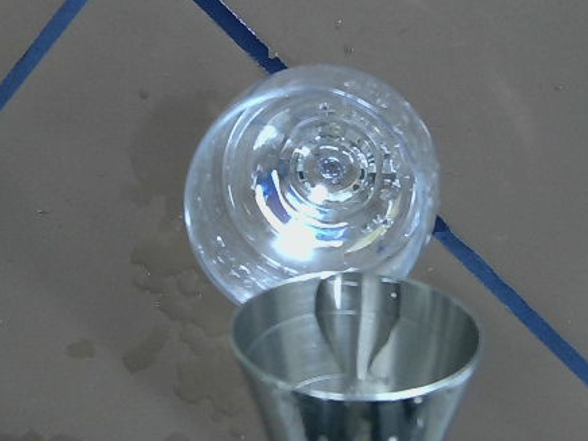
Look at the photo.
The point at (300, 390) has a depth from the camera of 159 millimetres.
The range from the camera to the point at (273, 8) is 340 millimetres.
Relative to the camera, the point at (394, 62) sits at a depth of 337 millimetres.
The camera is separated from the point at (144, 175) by 368 millimetres.
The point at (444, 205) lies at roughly 347 millimetres from the camera.
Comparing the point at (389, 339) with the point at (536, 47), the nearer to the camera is the point at (389, 339).
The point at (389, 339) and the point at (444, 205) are 162 millimetres apart.
